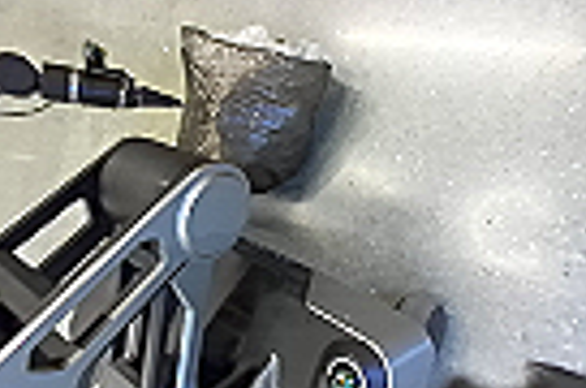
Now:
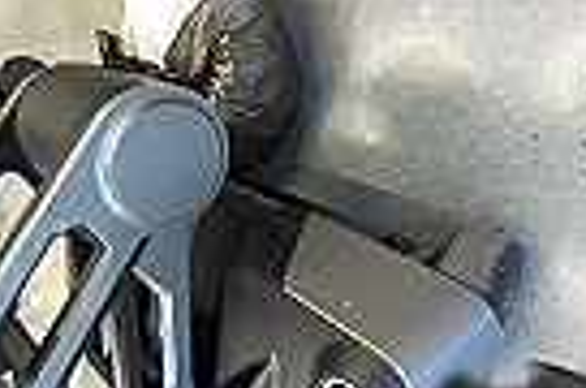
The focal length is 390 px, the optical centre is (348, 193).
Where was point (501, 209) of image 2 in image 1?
[434, 287]
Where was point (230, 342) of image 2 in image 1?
[248, 349]
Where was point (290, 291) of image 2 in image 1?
[310, 305]
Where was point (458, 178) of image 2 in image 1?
[407, 264]
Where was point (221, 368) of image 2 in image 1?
[234, 372]
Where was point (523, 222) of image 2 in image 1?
[447, 297]
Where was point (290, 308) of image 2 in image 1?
[308, 318]
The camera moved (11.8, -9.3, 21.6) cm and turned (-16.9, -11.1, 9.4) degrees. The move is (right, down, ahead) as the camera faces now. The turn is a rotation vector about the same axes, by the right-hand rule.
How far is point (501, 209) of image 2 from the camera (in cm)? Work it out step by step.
In image 1: (434, 287)
Lens distortion: small
Without the rotation = (434, 287) rotated by (16.9, 11.1, -9.4) degrees = (521, 150)
Shift in y = 150 - 209 = -59 px
Pixels from centre = 150 - 193 = -43 px
Depth = (focal length * move down - pixels from centre * move ahead) / shift = (390 * (-9.3) - (-43) * 21.6) / (-59) = (-3627 - (-928.8)) / (-59) = -2698.2 / (-59) = 45.7 cm
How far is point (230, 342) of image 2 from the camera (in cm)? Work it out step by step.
In image 1: (248, 349)
Lens distortion: small
Without the rotation = (248, 349) rotated by (16.9, 11.1, -9.4) degrees = (345, 231)
Shift in x = 345 - 230 = 115 px
Pixels from centre = 345 - 348 = -3 px
Depth = (focal length * move right - pixels from centre * move ahead) / shift = (390 * 11.8 - (-3) * 21.6) / 115 = (4602 - (-64.8)) / 115 = 4666.8 / 115 = 40.6 cm
